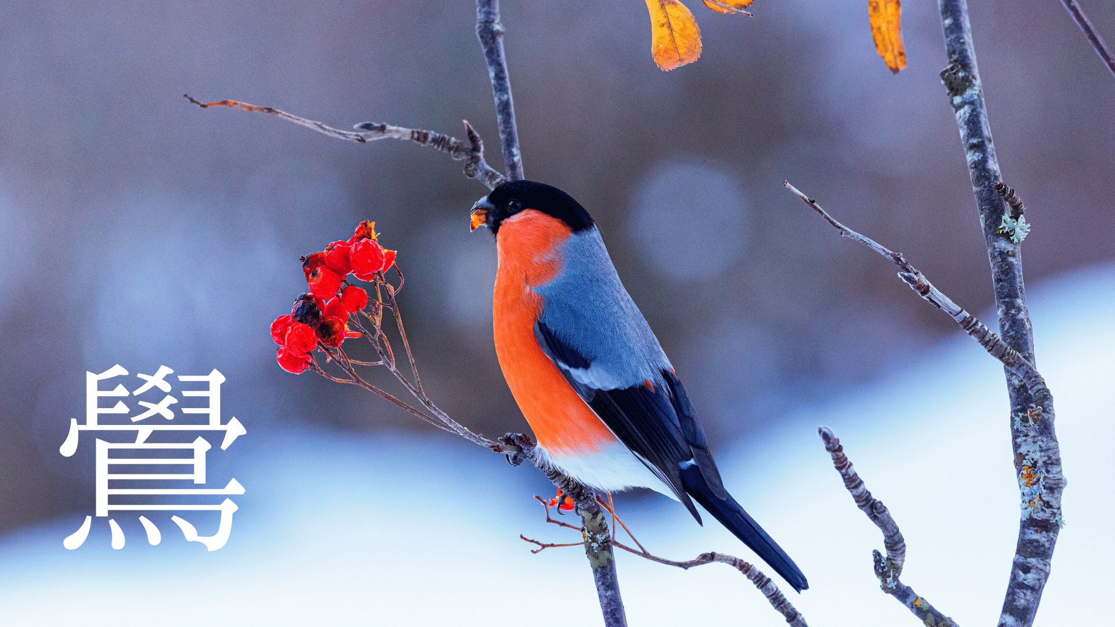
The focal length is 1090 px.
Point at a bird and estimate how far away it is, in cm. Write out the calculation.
Position in the image: (597, 364)
Opposite edges: (486, 197), (794, 588)
Apparent size = √((794 - 486)² + (588 - 197)²) = 498 px
Actual size ≈ 15.7 cm
Depth = focal length × actual size / apparent size = 1090 × 15.7 / 498 = 34.4 cm
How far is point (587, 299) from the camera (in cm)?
35.5
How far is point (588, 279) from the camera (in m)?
0.359
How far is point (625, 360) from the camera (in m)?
0.345
